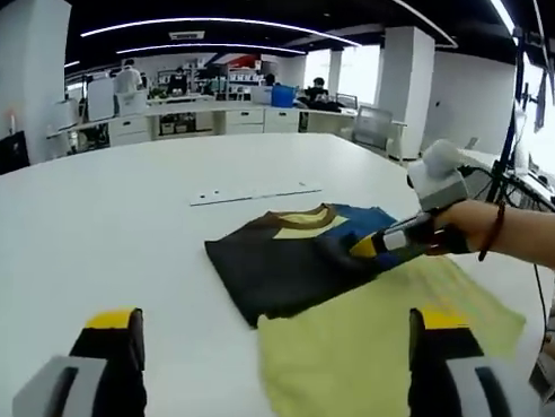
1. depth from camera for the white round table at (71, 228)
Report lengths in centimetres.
33.8 cm or so.
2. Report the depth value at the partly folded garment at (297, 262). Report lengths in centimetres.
Approximately 31.0 cm.
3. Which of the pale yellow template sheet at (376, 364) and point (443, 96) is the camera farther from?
I think point (443, 96).
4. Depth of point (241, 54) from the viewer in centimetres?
Estimated at 560.2 cm.
